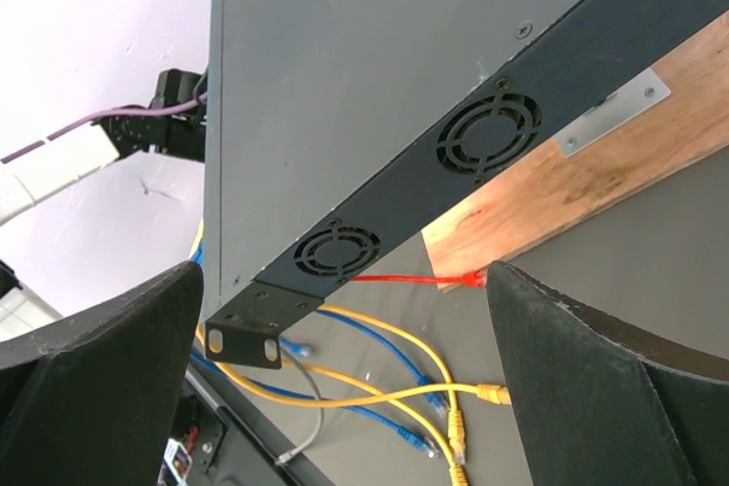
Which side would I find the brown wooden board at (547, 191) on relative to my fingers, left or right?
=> right
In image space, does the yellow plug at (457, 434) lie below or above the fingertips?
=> below
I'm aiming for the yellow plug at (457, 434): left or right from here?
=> right
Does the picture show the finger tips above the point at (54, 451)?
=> yes
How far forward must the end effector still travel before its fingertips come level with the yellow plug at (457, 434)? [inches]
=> 1.3 inches
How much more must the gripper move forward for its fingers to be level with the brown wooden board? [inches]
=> 8.6 inches
